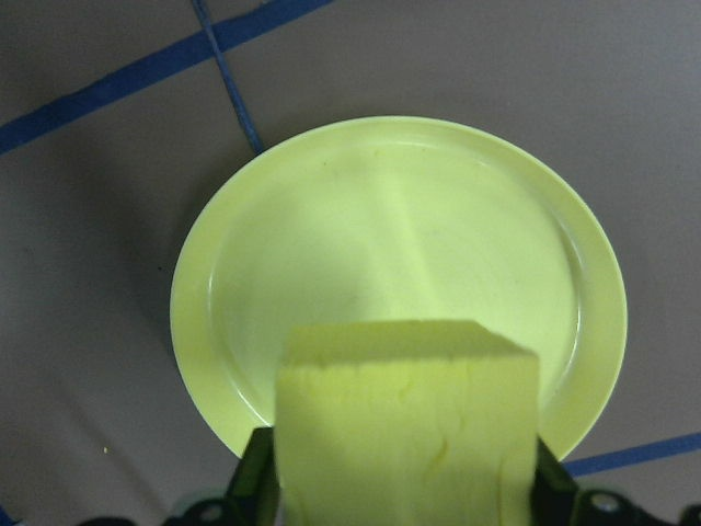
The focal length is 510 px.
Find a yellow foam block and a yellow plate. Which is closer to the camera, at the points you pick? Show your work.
Yellow foam block: pixel (405, 419), depth ≈ 12.1 cm
Yellow plate: pixel (376, 218), depth ≈ 21.5 cm
Comparison: 12.1 < 21.5
Closer: yellow foam block
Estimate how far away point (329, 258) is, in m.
0.22
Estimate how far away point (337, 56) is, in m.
0.20
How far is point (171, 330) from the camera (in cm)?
22.9
